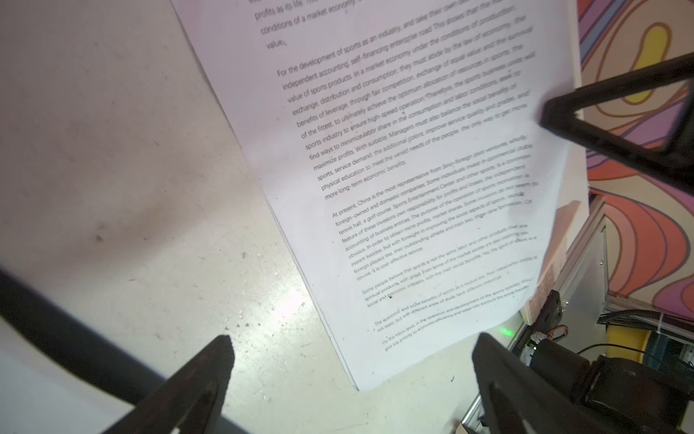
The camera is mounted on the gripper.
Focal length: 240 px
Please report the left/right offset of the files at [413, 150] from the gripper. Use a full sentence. Measured left/right from the fingertips, the files at [413, 150] sits 49 millimetres to the right.
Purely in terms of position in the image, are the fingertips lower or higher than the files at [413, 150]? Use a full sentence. The fingertips are lower in the image.
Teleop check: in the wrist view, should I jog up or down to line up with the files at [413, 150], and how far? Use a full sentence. The up/down move of the end effector in its own frame that lines it up with the files at [413, 150] is 47 millimetres up.
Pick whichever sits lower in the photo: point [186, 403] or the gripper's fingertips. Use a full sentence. In the photo, point [186, 403] appears lower than the gripper's fingertips.
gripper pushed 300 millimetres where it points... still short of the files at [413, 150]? No.
